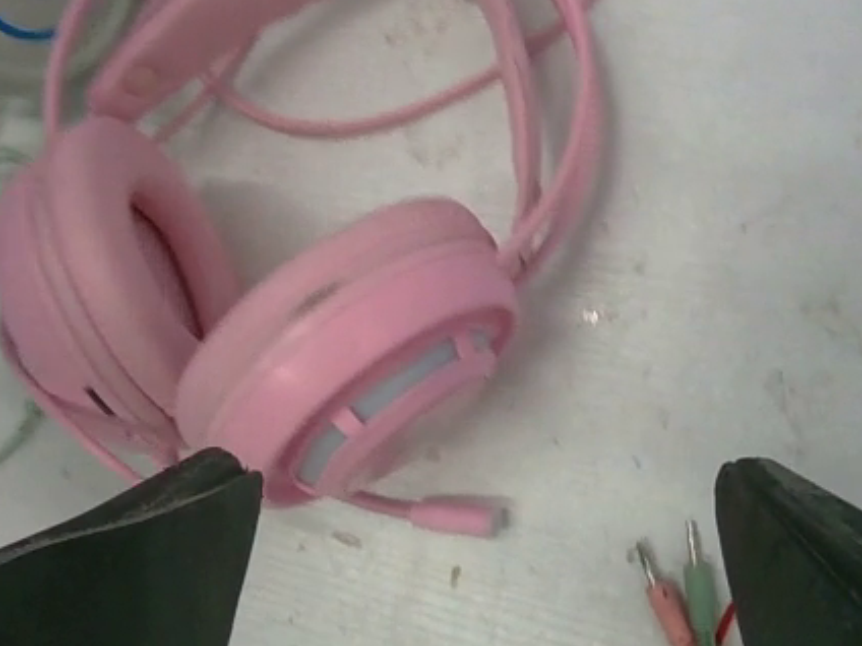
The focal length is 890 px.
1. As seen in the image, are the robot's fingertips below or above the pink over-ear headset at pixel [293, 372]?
The robot's fingertips appear below the pink over-ear headset at pixel [293, 372] in the image.
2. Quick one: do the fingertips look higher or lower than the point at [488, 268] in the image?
The fingertips are lower in the image.
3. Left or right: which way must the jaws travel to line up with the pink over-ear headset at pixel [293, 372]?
Should be left.
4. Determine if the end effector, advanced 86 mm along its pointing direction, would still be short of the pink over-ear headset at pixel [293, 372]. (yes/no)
No
